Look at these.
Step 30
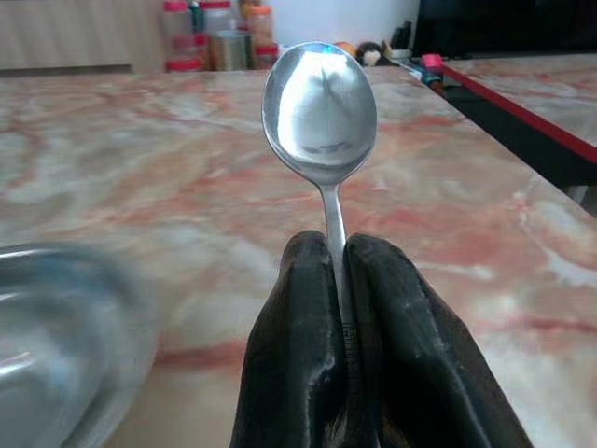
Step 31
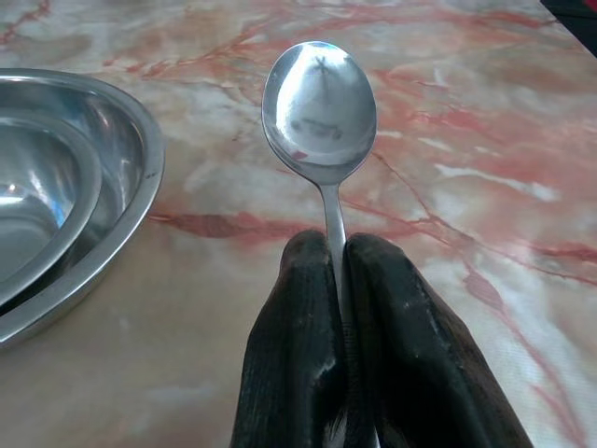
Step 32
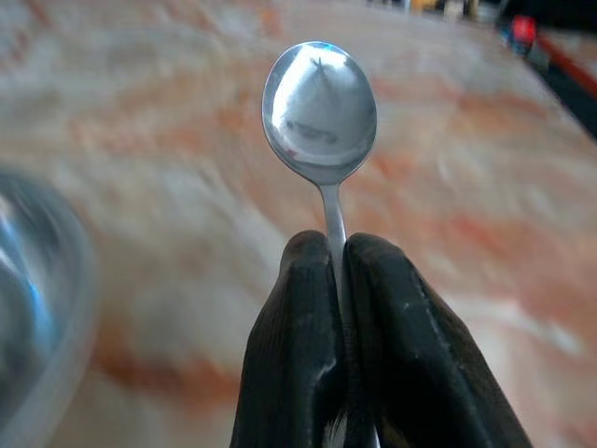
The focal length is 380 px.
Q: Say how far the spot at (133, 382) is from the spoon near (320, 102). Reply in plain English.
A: Looks like 12 centimetres.
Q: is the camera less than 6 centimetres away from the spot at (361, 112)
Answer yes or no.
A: No.
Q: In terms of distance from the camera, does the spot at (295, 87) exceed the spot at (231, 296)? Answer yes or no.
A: No.
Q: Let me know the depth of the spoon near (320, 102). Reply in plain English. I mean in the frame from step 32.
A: Depth: 13 centimetres.
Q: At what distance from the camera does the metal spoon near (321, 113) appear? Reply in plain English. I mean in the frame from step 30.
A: 13 centimetres.
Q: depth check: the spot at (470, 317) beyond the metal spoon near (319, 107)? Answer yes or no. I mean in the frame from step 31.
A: Yes.
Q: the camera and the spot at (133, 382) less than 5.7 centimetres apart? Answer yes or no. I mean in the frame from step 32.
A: No.
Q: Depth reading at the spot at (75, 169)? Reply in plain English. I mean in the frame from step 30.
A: The spot at (75, 169) sits about 42 centimetres away.
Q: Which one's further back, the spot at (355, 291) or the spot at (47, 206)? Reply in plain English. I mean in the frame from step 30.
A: The spot at (47, 206) is the farther one.
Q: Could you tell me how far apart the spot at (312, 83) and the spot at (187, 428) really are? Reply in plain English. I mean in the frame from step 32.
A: My estimate is 13 centimetres.
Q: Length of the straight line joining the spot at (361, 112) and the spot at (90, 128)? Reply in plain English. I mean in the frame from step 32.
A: 21 centimetres
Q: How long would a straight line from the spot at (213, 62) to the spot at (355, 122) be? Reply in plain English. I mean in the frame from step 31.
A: roughly 22 centimetres
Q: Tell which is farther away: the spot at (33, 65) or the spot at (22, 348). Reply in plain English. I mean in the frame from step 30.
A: the spot at (33, 65)
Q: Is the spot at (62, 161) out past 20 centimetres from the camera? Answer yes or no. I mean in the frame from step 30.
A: Yes.
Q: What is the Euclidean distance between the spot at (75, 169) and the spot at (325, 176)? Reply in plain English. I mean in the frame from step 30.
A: I'd say 39 centimetres.
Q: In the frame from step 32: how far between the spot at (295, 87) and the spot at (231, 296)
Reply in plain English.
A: They're about 10 centimetres apart.
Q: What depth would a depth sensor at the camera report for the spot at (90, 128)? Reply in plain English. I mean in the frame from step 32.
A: About 26 centimetres.
